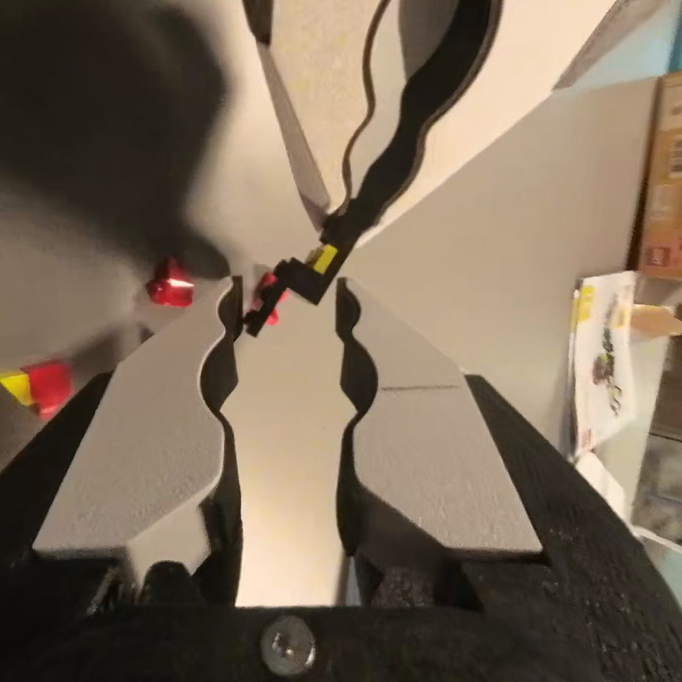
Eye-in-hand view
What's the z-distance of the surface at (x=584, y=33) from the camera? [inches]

The camera is 3.5 in from the surface at (x=584, y=33).

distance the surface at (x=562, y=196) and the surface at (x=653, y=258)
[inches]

~5.8 in

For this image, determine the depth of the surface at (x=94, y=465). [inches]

2.8 in or so.

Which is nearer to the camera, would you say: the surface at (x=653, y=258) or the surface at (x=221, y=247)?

The surface at (x=221, y=247) is the nearer one.

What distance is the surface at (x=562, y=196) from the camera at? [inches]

The surface at (x=562, y=196) sits about 12.3 in away.

